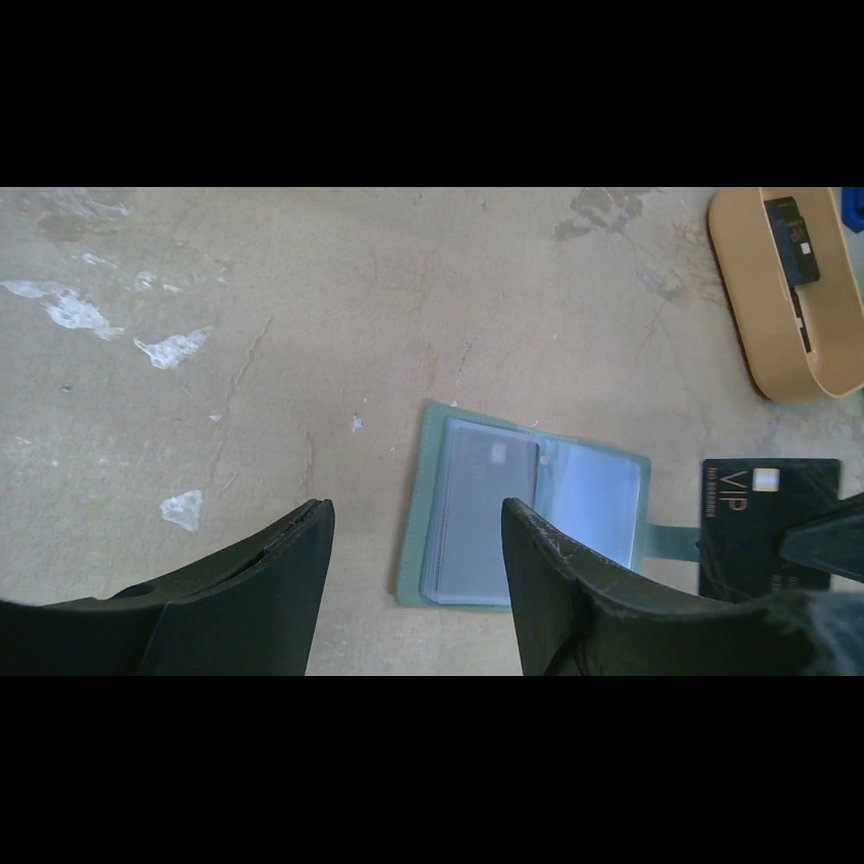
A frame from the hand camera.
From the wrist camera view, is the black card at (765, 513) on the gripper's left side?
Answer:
Nope
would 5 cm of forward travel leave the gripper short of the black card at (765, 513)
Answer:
Nope
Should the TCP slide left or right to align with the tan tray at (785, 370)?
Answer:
Right
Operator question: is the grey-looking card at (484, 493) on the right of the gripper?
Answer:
Yep
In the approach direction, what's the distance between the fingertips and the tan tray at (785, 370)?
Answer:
~17.4 cm
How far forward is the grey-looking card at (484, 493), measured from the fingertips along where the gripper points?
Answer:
~5.2 cm
